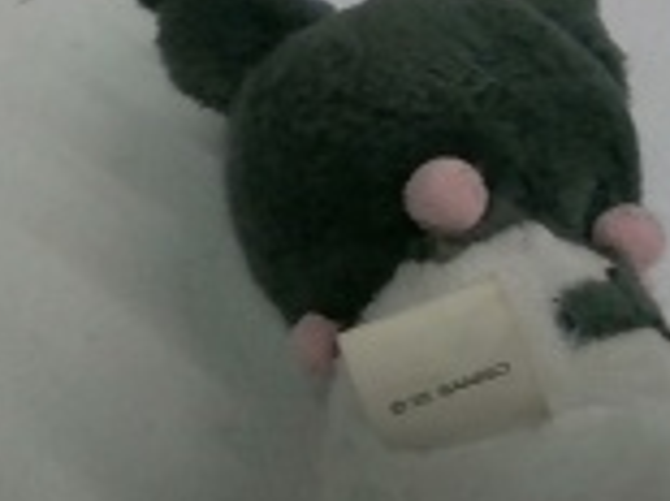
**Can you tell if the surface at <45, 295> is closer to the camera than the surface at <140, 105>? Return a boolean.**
True

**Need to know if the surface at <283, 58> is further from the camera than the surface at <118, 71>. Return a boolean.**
False

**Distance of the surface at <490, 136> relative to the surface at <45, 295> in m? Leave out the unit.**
0.084

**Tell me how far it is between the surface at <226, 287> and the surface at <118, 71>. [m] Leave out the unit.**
0.057

